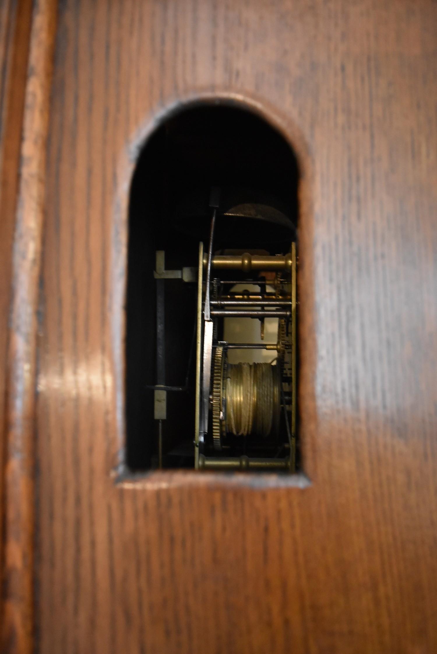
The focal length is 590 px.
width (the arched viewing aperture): 0.102 meters
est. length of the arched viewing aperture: 0.225 meters
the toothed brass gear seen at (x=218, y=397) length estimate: 0.063 meters
